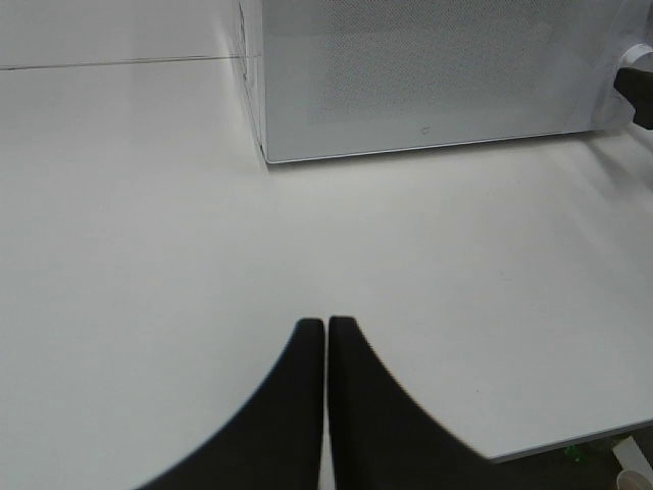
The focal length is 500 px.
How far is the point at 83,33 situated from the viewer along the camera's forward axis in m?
0.704

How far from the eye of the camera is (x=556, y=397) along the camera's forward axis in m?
0.385

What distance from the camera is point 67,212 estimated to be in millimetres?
482

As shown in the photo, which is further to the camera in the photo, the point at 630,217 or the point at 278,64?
the point at 630,217

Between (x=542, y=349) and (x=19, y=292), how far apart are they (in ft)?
1.412

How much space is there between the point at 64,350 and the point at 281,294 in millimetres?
170

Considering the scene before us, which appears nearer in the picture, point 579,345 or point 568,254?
point 579,345

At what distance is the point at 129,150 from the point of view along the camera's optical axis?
21.53 inches

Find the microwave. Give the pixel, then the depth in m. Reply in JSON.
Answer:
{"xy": [428, 71], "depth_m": 0.487}

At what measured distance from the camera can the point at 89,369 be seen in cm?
37.8

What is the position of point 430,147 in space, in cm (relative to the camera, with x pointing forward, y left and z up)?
(58.0, -12.1, 8.7)

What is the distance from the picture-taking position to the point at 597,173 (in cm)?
57.0

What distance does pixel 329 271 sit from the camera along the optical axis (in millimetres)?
453

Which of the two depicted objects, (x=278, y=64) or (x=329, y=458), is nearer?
(x=329, y=458)

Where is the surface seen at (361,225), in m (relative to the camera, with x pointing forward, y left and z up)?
(0.495, -0.037, -0.002)

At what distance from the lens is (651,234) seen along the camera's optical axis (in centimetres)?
51.1

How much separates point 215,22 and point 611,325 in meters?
0.640

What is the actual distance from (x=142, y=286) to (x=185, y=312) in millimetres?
48
